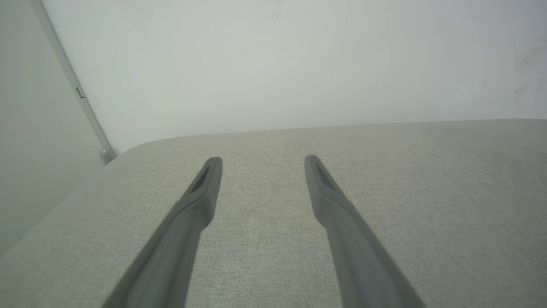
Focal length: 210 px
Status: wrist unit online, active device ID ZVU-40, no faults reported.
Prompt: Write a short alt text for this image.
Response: Open gripper above a bare surface

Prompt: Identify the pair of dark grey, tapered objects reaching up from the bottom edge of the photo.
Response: They look like the two fingers of the robot's gripper.

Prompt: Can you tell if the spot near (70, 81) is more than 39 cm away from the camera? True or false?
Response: true

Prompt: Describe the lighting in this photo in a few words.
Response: Soft, even and slightly dim

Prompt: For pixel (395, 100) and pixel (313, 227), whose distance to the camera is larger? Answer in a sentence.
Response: Depth comparison of pixel (395, 100) and pixel (313, 227): the farther is pixel (395, 100).

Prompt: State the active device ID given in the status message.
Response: The active device ID is ZVU-40.

